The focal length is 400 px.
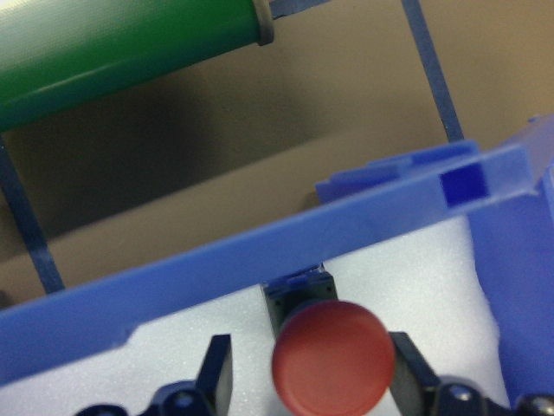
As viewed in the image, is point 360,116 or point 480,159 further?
point 360,116

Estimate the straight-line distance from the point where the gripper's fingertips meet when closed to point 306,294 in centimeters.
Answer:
2.9

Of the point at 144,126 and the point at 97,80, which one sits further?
the point at 144,126

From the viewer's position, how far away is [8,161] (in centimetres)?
21.0

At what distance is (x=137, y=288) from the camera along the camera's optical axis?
8.5 cm

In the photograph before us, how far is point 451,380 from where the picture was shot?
8.32 inches

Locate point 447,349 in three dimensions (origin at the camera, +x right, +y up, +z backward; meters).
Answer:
(0.089, -0.074, -0.211)

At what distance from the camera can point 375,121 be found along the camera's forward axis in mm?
229

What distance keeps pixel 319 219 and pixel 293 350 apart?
0.077m

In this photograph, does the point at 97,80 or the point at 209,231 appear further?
the point at 209,231

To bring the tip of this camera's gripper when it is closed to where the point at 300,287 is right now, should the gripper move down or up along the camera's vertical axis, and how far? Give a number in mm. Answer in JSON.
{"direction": "up", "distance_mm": 22}

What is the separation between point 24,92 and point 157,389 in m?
0.143

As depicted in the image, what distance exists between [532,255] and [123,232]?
203mm

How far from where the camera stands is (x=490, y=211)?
19.8 cm

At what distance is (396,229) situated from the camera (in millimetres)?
90

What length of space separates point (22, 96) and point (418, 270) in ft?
0.625

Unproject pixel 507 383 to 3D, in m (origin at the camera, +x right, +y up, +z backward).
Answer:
(0.123, -0.094, -0.215)

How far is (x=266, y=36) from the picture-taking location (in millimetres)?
159

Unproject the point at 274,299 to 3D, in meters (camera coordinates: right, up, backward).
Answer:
(-0.002, -0.041, -0.180)

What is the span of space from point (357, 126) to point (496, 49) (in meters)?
0.095

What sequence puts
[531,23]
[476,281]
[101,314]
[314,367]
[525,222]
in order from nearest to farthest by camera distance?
1. [101,314]
2. [314,367]
3. [525,222]
4. [476,281]
5. [531,23]

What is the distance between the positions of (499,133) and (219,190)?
16.7cm

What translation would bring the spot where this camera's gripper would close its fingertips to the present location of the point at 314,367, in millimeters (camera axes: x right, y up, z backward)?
(1, 0, 14)

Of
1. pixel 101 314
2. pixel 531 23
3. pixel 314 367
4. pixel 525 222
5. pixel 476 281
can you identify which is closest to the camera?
pixel 101 314

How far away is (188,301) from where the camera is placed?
0.283 feet

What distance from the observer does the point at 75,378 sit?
190 mm

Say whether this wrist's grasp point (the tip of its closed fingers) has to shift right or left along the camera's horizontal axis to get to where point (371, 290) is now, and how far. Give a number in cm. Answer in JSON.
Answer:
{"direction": "right", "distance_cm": 3.6}
